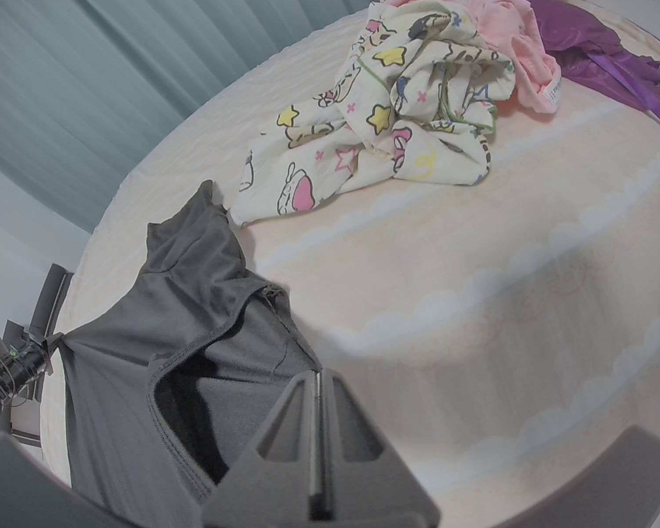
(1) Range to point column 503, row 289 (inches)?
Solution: 4.0 in
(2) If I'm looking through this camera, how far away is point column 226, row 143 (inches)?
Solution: 13.8 in
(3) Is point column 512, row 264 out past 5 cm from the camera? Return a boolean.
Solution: true
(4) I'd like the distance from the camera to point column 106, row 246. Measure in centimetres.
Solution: 48.8 cm
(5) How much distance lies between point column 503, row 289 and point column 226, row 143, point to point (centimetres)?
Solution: 43.5 cm
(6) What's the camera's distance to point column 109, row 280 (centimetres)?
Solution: 34.9 cm
